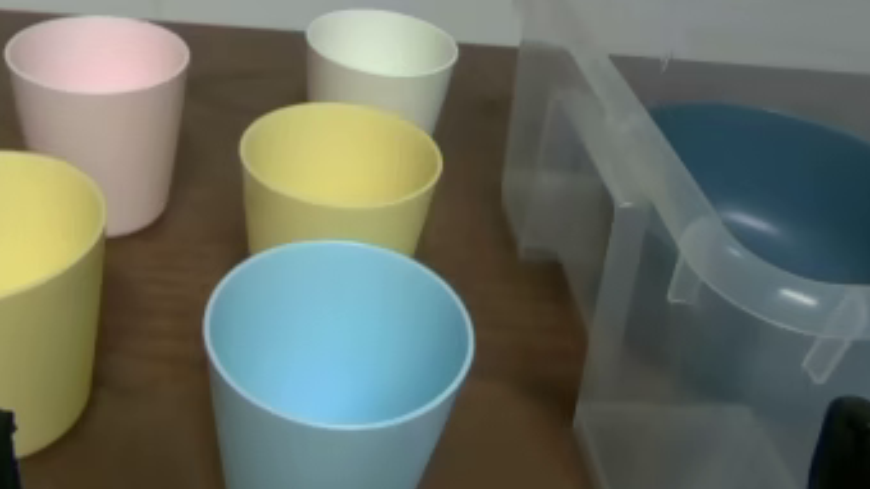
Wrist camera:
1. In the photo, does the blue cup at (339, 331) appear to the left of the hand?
Yes.
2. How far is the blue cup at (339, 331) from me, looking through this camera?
10.9 inches.
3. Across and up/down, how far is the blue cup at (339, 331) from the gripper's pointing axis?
Left by 0.8 inches and down by 4.1 inches.
